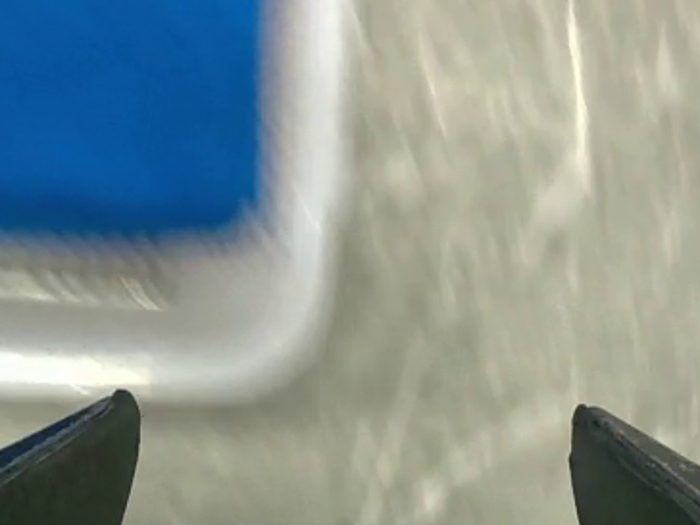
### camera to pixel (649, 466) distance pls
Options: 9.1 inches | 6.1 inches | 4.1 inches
4.1 inches

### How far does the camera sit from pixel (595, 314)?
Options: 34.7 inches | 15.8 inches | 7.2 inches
15.8 inches

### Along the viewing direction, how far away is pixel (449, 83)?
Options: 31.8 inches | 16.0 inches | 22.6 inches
16.0 inches

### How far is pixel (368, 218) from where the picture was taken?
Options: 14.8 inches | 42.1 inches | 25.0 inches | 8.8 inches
14.8 inches

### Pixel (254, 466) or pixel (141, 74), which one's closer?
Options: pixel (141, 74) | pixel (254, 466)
pixel (141, 74)

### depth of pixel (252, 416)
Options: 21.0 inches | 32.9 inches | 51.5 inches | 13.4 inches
13.4 inches

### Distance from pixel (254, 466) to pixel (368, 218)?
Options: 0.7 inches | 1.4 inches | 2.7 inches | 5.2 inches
5.2 inches

